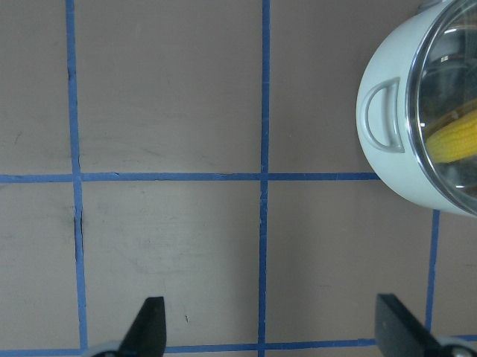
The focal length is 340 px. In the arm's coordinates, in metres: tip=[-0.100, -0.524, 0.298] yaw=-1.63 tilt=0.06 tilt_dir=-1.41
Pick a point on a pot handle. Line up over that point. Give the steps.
Pot handle: at (390, 85)
Where the gripper would land: (237, 202)
Offset right in the picture ≈ 0.141 m
Offset up in the picture ≈ 0.132 m
Picture right, in the arm's axes = (cos(yaw), sin(yaw)) = (cos(-1.63), sin(-1.63)) = (-0.059, -0.998)
Picture up, in the arm's axes = (-sin(yaw), cos(yaw)) = (0.998, -0.059)
Move = offset right * picture right + offset up * picture up = 0.141 * (-0.059, -0.998) + 0.132 * (0.998, -0.059) = (0.123, -0.149) m
Goal = tip + move = (-0.100, -0.524) + (0.123, -0.149) = (0.023, -0.673) m
Length of the move = sqrt(0.123^2 + (-0.149)^2) = 0.193 m
Lined up already (within 0.02 m)? 0.193 >= 0.02, so no
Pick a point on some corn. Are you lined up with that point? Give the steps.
Corn: at (452, 143)
Where the gripper would land: (237, 202)
Offset right in the picture ≈ 0.233 m
Offset up in the picture ≈ 0.076 m
Picture right, in the arm's axes = (cos(yaw), sin(yaw)) = (cos(-1.63), sin(-1.63)) = (-0.059, -0.998)
Picture up, in the arm's axes = (-sin(yaw), cos(yaw)) = (0.998, -0.059)
Move = offset right * picture right + offset up * picture up = 0.233 * (-0.059, -0.998) + 0.076 * (0.998, -0.059) = (0.062, -0.237) m
Goal = tip + move = (-0.100, -0.524) + (0.062, -0.237) = (-0.038, -0.761) m
Length of the move = sqrt(0.062^2 + (-0.237)^2) = 0.245 m
Lined up (within 0.02 m)? 0.245 >= 0.02, so no
